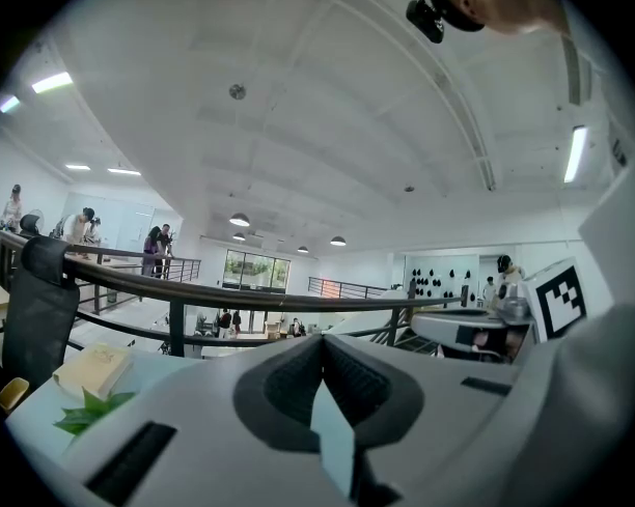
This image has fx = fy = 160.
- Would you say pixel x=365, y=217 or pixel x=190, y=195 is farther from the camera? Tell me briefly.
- Pixel x=365, y=217, I'd say.
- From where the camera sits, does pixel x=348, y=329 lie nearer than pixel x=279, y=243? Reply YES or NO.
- YES
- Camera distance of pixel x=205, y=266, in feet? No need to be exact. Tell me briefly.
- About 20 ft from the camera.
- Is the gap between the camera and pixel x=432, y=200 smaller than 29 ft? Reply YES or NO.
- YES
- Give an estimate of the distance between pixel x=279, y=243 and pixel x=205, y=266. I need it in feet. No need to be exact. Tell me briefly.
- Best guess: 11 ft.
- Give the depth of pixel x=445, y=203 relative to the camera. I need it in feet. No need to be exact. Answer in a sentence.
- The depth is 11 ft.
